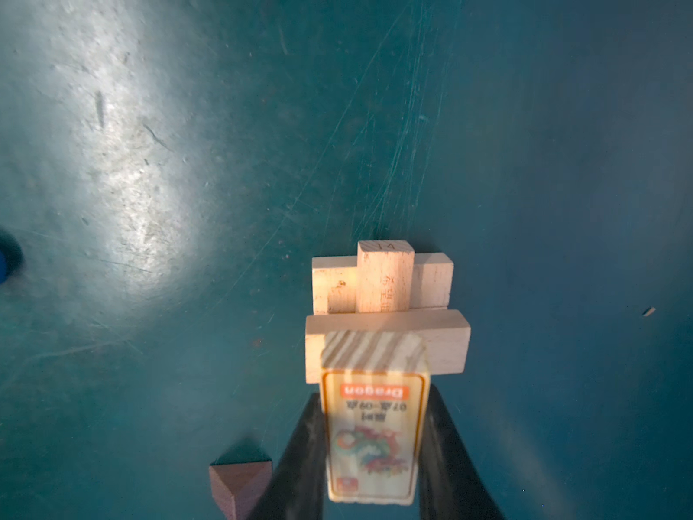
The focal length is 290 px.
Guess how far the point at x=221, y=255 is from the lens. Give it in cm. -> It's about 15.4 cm away.
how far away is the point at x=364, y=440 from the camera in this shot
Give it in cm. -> Looks like 7.4 cm.
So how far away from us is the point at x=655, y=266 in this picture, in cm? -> Depth: 18.4 cm.
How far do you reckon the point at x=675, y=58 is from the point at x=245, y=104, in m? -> That's roughly 0.219 m.
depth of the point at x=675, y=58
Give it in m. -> The point at x=675, y=58 sits about 0.138 m away.
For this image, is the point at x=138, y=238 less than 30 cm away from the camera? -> yep
